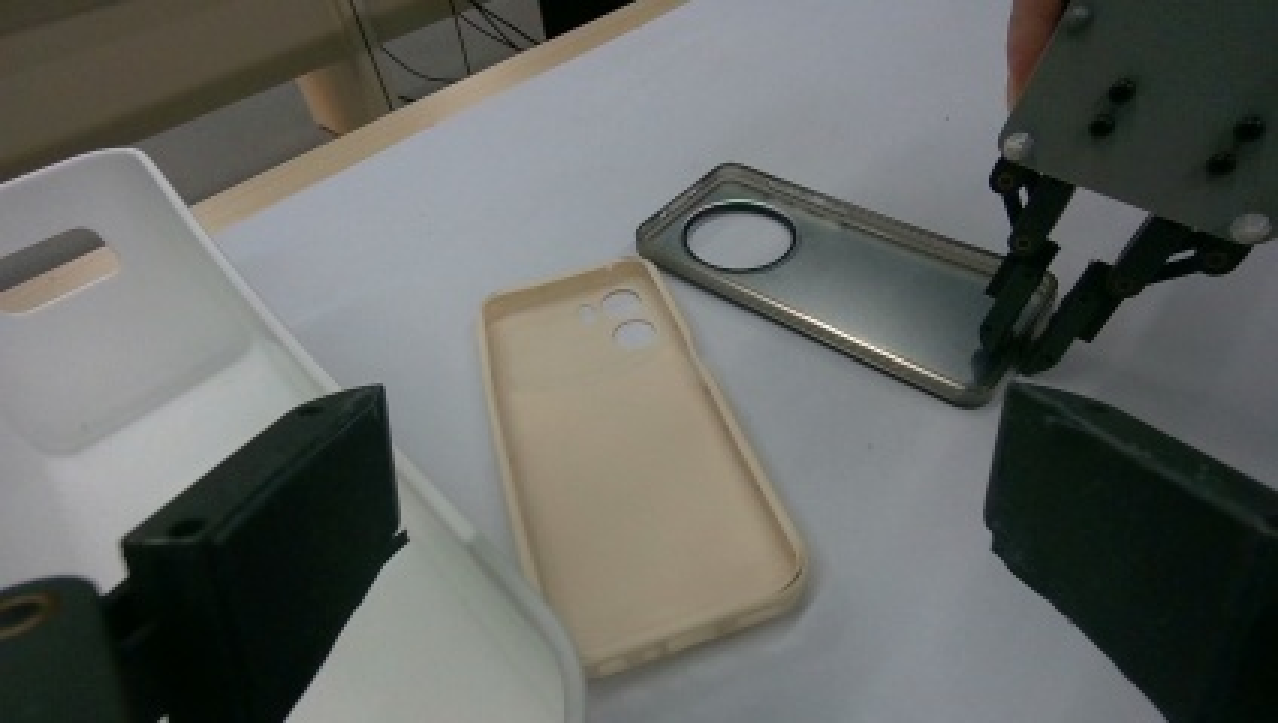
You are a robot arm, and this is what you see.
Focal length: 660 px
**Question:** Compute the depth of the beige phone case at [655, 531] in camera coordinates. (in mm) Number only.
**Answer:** 210

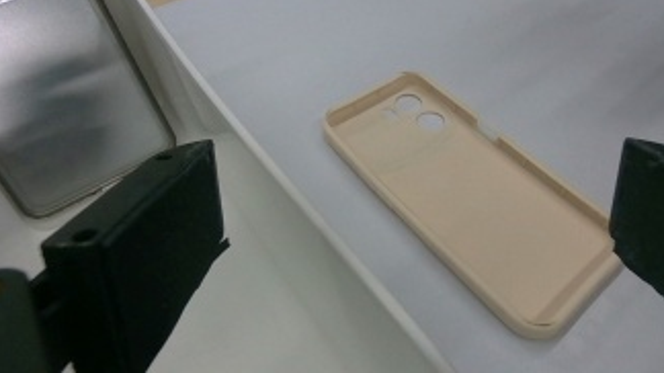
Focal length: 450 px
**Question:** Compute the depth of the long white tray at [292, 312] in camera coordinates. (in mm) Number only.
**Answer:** 197

